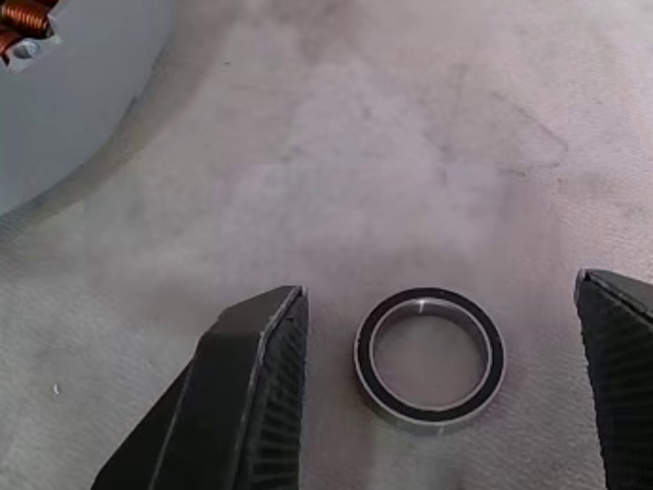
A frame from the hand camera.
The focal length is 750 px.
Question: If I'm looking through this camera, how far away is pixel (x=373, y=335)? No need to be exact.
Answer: Depth: 10 centimetres.

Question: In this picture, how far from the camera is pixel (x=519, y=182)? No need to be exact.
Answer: It's 12 centimetres away.

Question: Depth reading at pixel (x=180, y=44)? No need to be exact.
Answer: Somewhere near 14 centimetres.

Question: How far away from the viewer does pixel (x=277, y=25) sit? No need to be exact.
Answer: Somewhere near 14 centimetres.

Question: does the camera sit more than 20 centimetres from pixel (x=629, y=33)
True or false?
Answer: false

